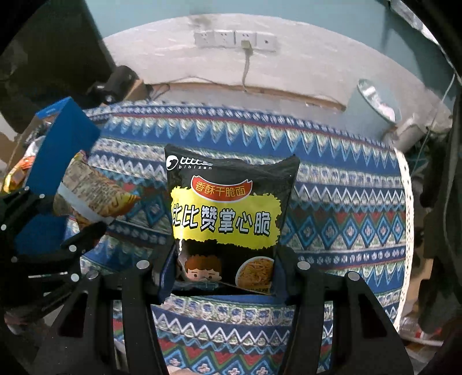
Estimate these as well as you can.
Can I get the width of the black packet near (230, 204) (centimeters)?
Best guess: 6.0 cm.

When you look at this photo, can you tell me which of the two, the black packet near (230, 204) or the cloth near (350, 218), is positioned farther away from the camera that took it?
I think the cloth.

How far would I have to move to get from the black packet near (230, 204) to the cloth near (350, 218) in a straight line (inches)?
Around 9.1 in.

